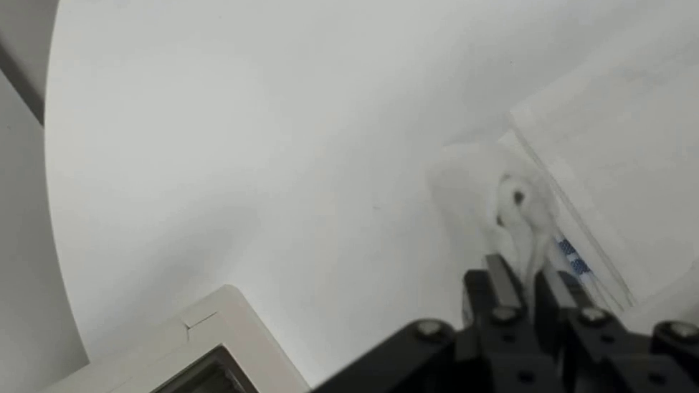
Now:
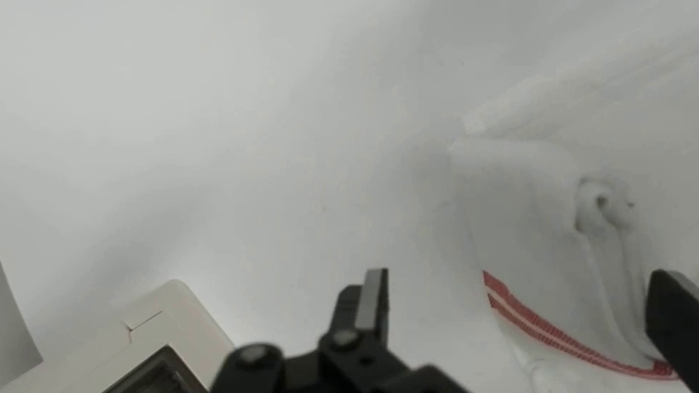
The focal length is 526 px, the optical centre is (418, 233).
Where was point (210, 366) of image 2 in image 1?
[259, 368]
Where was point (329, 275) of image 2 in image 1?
[378, 274]
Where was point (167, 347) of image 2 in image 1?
[221, 346]
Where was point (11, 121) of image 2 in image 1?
[82, 138]
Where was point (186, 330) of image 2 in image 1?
[237, 331]
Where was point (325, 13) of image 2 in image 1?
[381, 21]
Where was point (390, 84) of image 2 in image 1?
[441, 84]
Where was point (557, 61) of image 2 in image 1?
[602, 52]
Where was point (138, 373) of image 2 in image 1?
[194, 369]
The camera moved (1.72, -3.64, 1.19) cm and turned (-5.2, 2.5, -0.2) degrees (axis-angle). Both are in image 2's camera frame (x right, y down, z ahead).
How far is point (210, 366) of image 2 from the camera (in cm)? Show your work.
Same point in image 1: (259, 368)
Lens distortion: small
Without the rotation = (259, 368) rotated by (5.2, -2.5, 0.2) degrees = (236, 319)
Shift in y = 319 − 366 = -47 px
Pixels from centre = 319 − 233 = 86 px
Depth = (focal length × move down − pixels from centre × move ahead) / shift = (526 × (-3.64) − 86 × 1.19) / (-47) = (-1914.64 − 102.34) / (-47) = -2016.98 / (-47) = 42.9 cm
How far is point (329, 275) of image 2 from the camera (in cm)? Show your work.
Same point in image 1: (378, 274)
Lens distortion: small
Without the rotation = (378, 274) rotated by (5.2, -2.5, 0.2) degrees = (355, 226)
Shift in y = 226 − 275 = -49 px
Pixels from centre = 226 − 233 = -7 px
Depth = (focal length × move down − pixels from centre × move ahead) / shift = (526 × (-3.64) − (-7) × 1.19) / (-49) = (-1914.64 − (-8.33)) / (-49) = -1906.31 / (-49) = 38.9 cm
